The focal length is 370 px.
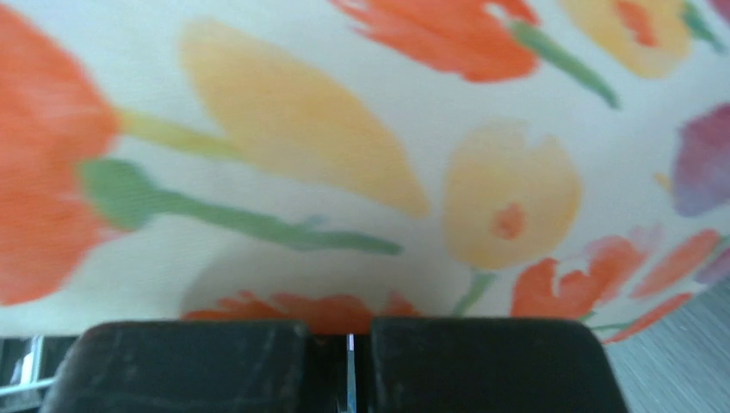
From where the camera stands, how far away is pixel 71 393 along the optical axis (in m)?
0.03

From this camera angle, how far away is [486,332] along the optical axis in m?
0.03

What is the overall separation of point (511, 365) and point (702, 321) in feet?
0.68

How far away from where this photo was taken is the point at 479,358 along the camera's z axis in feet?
0.11

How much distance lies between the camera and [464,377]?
3.1cm

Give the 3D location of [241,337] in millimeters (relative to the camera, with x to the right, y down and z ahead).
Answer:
(-11, 11, 34)

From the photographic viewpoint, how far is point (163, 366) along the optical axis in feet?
0.10

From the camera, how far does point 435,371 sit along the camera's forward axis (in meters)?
0.03

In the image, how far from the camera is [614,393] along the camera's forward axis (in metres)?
0.03

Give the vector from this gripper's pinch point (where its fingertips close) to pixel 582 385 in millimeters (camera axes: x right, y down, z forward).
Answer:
(22, -3, -118)

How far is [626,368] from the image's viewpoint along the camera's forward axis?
200 millimetres

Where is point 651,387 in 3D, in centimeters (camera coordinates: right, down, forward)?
(15.0, 9.1, 19.0)

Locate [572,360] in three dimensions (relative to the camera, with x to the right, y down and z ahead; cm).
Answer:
(1.9, 1.3, 3.2)

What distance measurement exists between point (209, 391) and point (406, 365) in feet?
0.06

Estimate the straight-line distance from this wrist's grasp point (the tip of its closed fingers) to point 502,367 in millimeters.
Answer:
119

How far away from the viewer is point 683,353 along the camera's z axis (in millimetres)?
179
